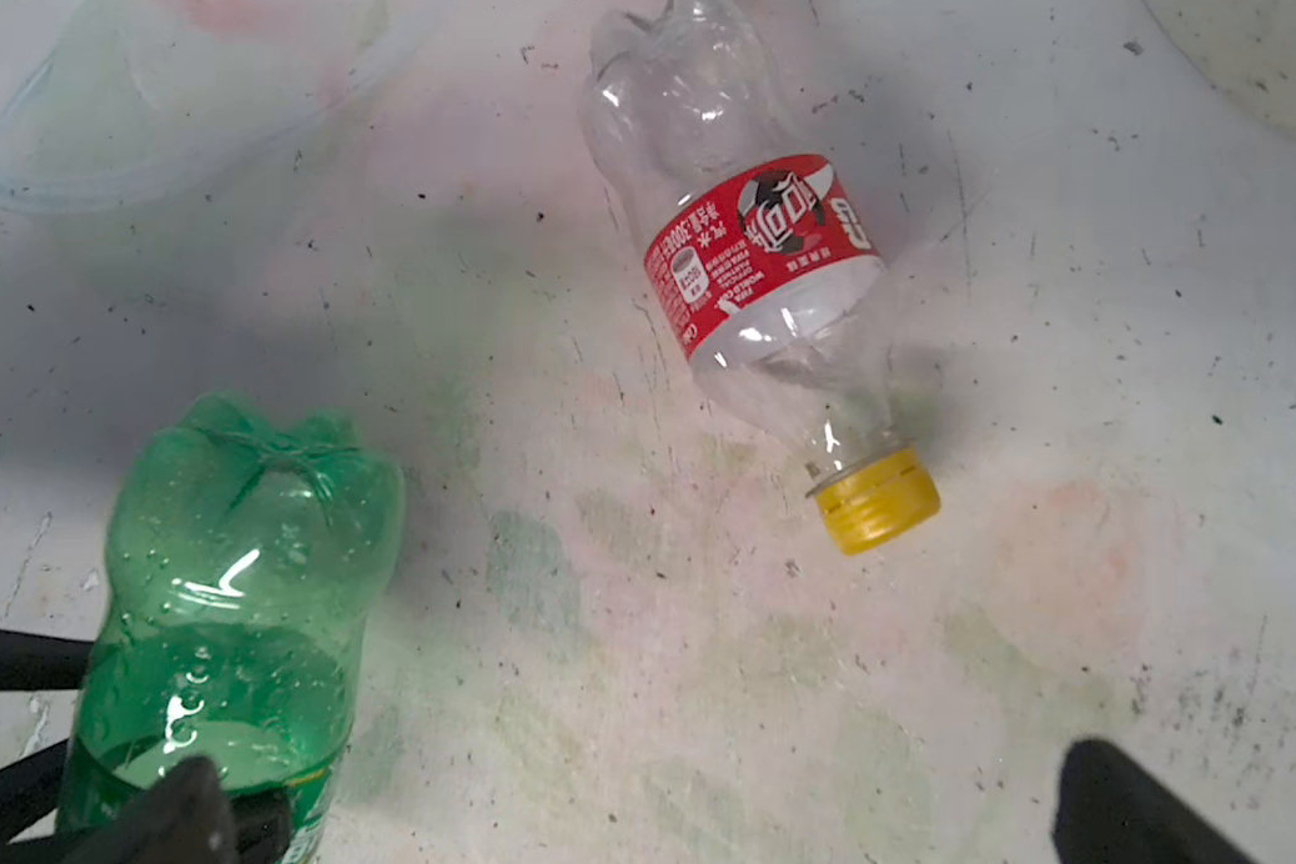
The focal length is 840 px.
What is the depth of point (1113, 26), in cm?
25.9
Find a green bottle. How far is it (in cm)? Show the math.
Pixel: (259, 517)
Edge pixels: (91, 659), (350, 729)
Size in the image = √((350 − 91)² + (729 − 659)²) = 268 px
Real size ≈ 5.8 cm
Depth = focal length × real size ÷ size in the image = 840 × 5.8 ÷ 268 = 18.2 cm
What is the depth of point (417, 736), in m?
0.289
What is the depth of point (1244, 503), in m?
0.226
